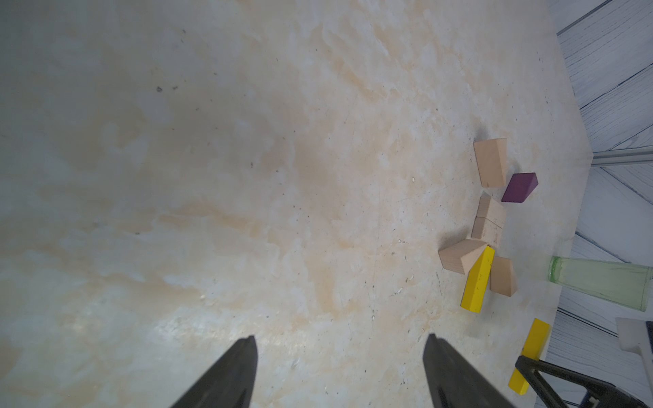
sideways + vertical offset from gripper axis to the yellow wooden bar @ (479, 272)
right by 20.2 centimeters; down by 12.1 centimeters
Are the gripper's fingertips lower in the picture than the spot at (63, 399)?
nope
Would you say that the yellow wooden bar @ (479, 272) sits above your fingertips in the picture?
yep
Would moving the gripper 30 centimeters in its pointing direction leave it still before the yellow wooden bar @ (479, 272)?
nope
